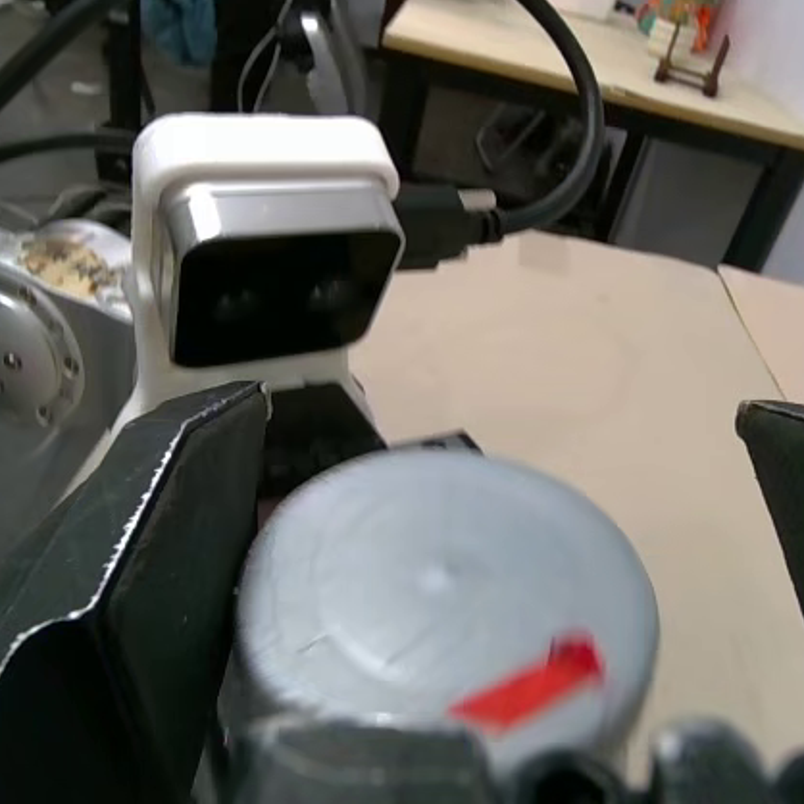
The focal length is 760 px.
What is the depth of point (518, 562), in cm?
8.6
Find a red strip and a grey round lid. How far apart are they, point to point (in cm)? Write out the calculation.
Red strip: pixel (572, 668), depth ≈ 7.6 cm
Grey round lid: pixel (418, 581), depth ≈ 8.2 cm
Offset across the image ≈ 1.7 cm
Depth offset = 8.2 - 7.6 = 0.6 cm
Distance = √(offset across the image² + depth offset²) = √(1.7² + 0.6²) = 1.8 cm
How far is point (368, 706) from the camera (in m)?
0.072
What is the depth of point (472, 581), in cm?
8.3
